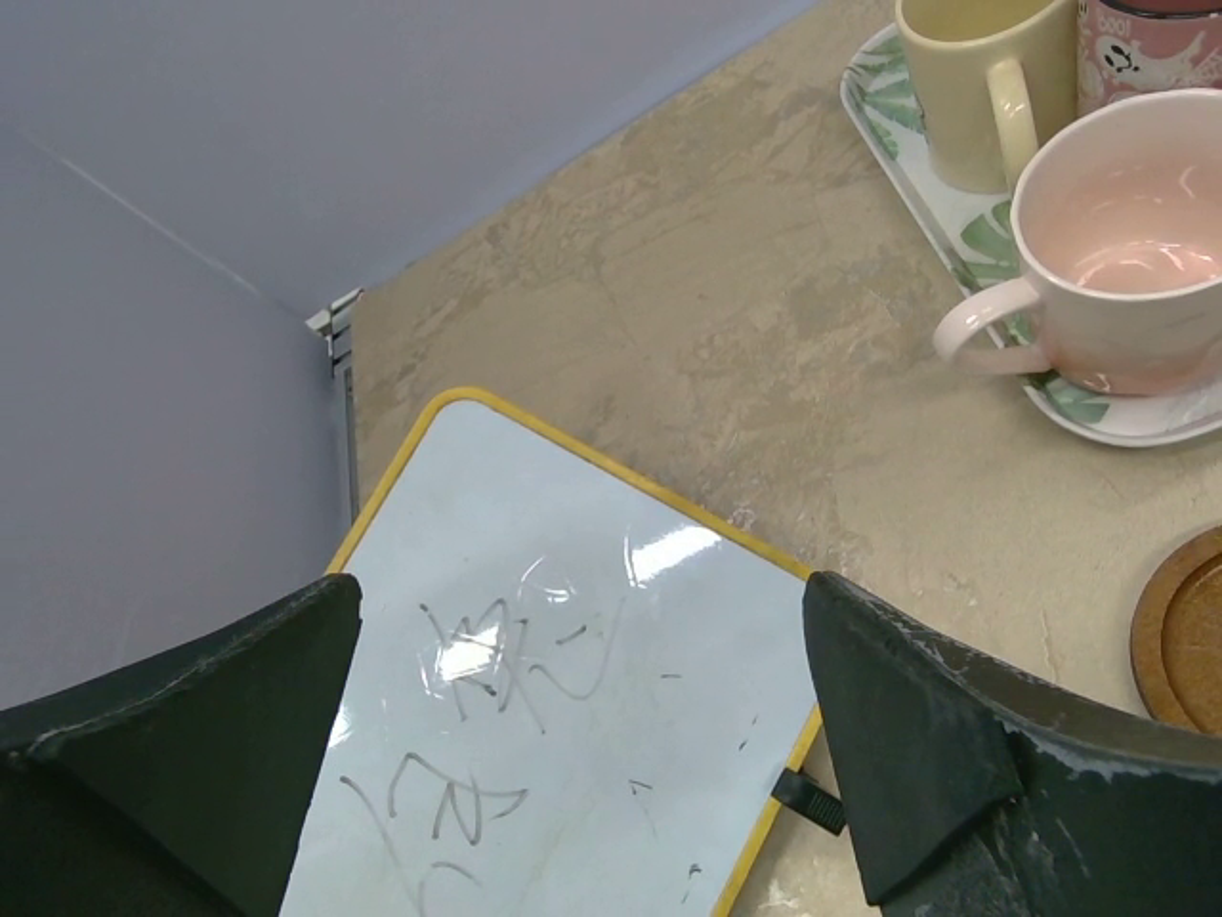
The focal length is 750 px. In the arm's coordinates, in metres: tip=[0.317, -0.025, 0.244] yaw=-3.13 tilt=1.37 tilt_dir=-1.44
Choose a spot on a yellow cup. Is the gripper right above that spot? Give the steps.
Yellow cup: at (990, 62)
Where the gripper would land: (845, 742)
Offset right in the picture ≈ 0.125 m
Offset up in the picture ≈ 0.254 m
Picture right, in the arm's axes = (cos(yaw), sin(yaw)) = (cos(-3.13), sin(-3.13)) = (-1.000, -0.012)
Picture up, in the arm's axes = (-sin(yaw), cos(yaw)) = (0.012, -1.000)
Move = offset right × picture right + offset up × picture up = 0.125 × (-1.000, -0.012) + 0.254 × (0.012, -1.000) = (-0.122, -0.256) m
Target = tip + move = (0.317, -0.025) + (-0.122, -0.256) = (0.195, -0.281) m
Length of the move = √((-0.122)² + (-0.256)²) = 0.284 m
Lined up (within 0.02 m)? 0.284 ≥ 0.02, so no
